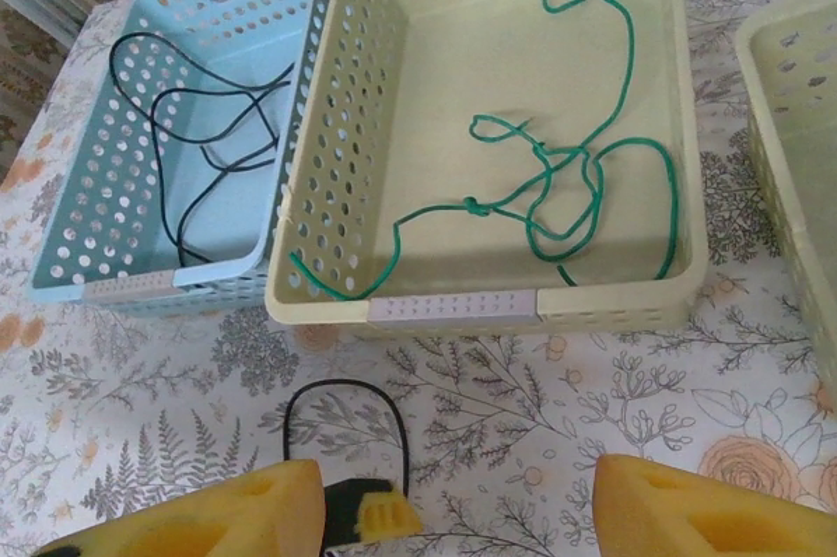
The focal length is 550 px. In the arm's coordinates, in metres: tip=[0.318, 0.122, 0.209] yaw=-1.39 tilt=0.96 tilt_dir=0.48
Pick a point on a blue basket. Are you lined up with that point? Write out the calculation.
Blue basket: pixel (83, 242)
Where the gripper would land if it went straight down: (618, 519)
Offset right in the image ≈ -0.351 m
Offset up in the image ≈ 0.197 m
Image right, in the arm's axes = (cos(yaw), sin(yaw)) = (cos(-1.39), sin(-1.39)) = (0.180, -0.984)
Image up, in the arm's axes = (-sin(yaw), cos(yaw)) = (0.984, 0.180)
Move = offset right * image right + offset up * image up = -0.351 * (0.180, -0.984) + 0.197 * (0.984, 0.180) = (0.131, 0.381) m
Target = tip + move = (0.318, 0.122) + (0.131, 0.381) = (0.449, 0.503) m
Length of the move = sqrt(0.131^2 + 0.381^2) = 0.403 m
Lined up (within 0.02 m)? 0.403 >= 0.02, so no
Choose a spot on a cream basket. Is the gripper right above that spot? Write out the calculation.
Cream basket: pixel (462, 308)
Where the gripper would land if it went straight down: (618, 519)
Offset right in the image ≈ -0.041 m
Offset up in the image ≈ 0.082 m
Image right, in the arm's axes = (cos(yaw), sin(yaw)) = (cos(-1.39), sin(-1.39)) = (0.180, -0.984)
Image up, in the arm's axes = (-sin(yaw), cos(yaw)) = (0.984, 0.180)
Move = offset right * image right + offset up * image up = -0.041 * (0.180, -0.984) + 0.082 * (0.984, 0.180) = (0.073, 0.055) m
Target = tip + move = (0.318, 0.122) + (0.073, 0.055) = (0.391, 0.177) m
Length of the move = sqrt(0.073^2 + 0.055^2) = 0.091 m
Lined up (within 0.02 m)? 0.091 >= 0.02, so no
